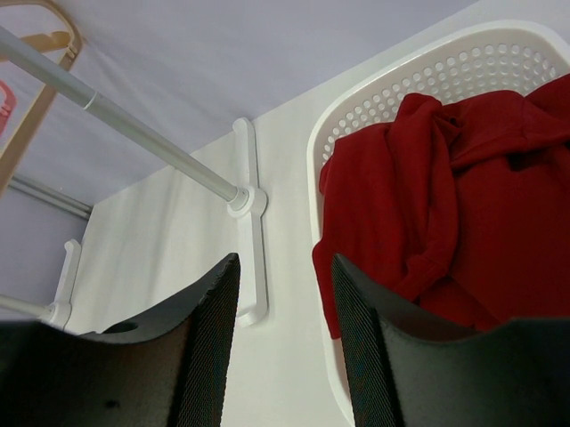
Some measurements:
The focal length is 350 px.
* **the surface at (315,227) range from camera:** 33.3cm
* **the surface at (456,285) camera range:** 21.6cm
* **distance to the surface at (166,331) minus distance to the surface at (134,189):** -73.3cm
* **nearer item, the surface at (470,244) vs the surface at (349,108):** The surface at (470,244)
